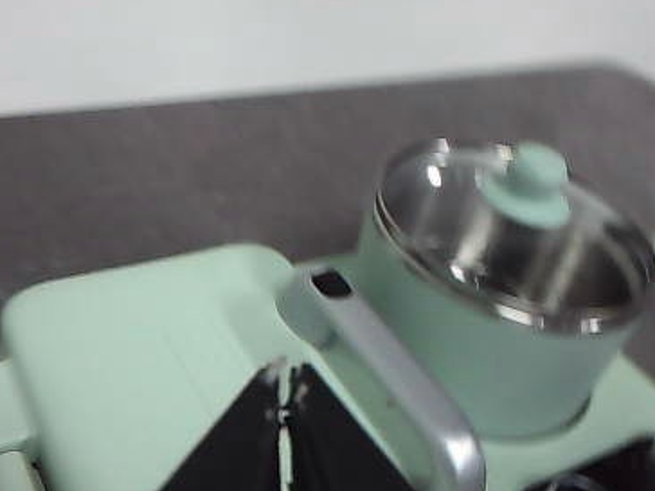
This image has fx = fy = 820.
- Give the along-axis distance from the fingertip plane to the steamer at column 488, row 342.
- About 24.2 cm
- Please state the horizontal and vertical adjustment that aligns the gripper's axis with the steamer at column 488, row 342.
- Right: 9.7 cm / down: 13.4 cm
